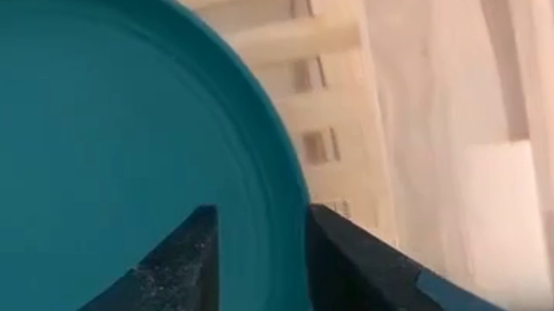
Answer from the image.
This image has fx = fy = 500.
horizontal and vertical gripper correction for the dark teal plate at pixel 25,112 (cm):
8.0 to the left, 0.1 up
